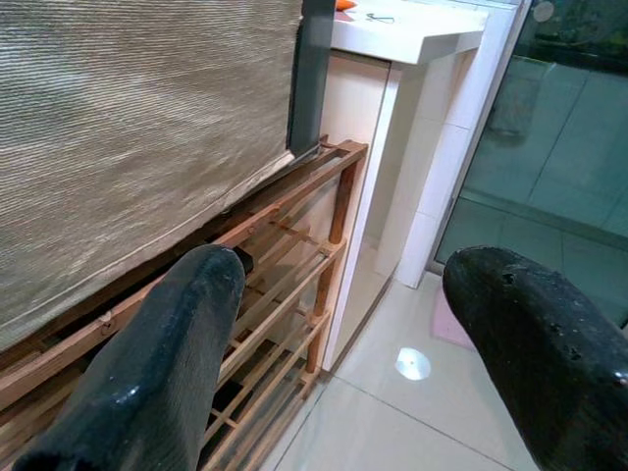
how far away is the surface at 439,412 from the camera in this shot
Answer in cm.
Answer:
93.3 cm.
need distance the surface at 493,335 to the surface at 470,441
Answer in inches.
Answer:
39.0 in.
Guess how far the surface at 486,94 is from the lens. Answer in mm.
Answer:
1000 mm.
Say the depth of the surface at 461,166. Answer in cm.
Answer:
110.0 cm.
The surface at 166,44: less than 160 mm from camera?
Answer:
No.
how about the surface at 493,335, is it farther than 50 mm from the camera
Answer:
Yes.
